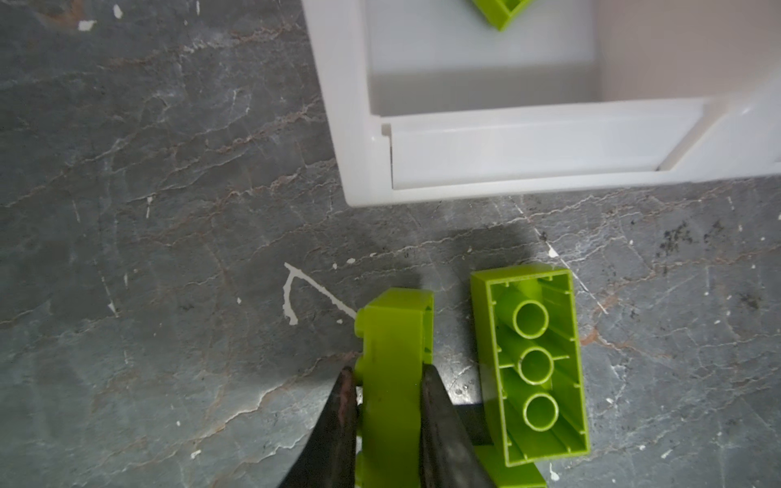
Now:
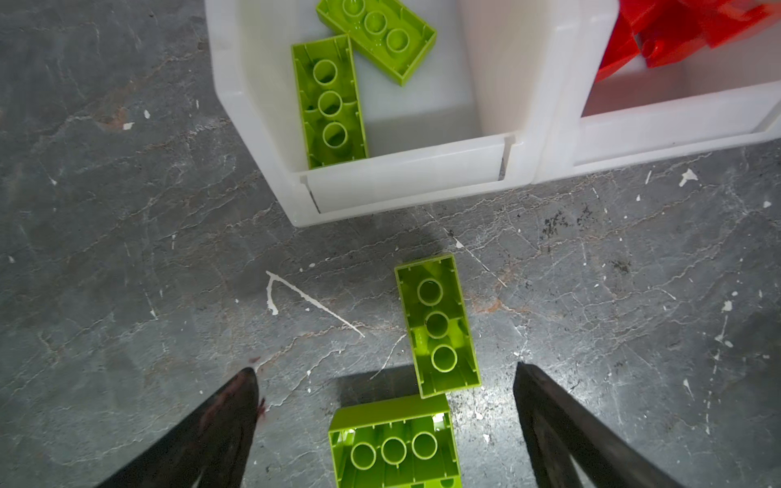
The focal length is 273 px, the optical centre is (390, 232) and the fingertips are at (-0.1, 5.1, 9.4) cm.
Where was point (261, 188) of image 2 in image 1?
[286, 144]
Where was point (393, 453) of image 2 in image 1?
out of view
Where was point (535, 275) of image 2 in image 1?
[645, 301]
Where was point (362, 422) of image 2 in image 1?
out of view
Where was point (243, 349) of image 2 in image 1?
[243, 368]
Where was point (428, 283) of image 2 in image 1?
[529, 306]
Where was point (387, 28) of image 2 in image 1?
out of view
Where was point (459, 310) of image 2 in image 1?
[570, 349]
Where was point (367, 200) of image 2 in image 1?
[465, 178]
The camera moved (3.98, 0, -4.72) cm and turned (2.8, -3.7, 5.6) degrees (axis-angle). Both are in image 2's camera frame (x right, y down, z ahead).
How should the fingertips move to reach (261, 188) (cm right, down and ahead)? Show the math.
Match in image 1: (286, 144)
Lens distortion: small
Without the rotation = (286, 144) rotated by (-2.8, 3.7, -5.6) degrees = (300, 170)
Shift in x = 300 − 261 = 39 px
Pixels from centre = 300 − 390 = -90 px
Depth = (focal length × move right − pixels from centre × move ahead) / shift = (273 × 3.98 − (-90) × (-4.72)) / 39 = (1086.54 − 424.8) / 39 = 661.74 / 39 = 17.0 cm
Right of the camera ≈ -8.0 cm
Down from the camera ≈ -2.5 cm
From the fingertips = (right, down, depth) − fingertips = (-8.0, -2.5, 17.0) − (-0.1, 5.1, 9.4) = (-7.9, -7.6, 7.6) cm
Would the fingertips close on that exact spot? no
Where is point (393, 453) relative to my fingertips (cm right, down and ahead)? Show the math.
Match in image 1: out of view, so can't triangulate
Depth by eye ≈ 14.2 cm
Right of the camera ≈ 0.1 cm
Down from the camera ≈ 10.8 cm
From the fingertips = (right, down, depth) − fingertips = (0.1, 10.8, 14.2) − (-0.1, 5.1, 9.4) = (0.2, 5.7, 4.8) cm
Would the fingertips close on that exact spot? no
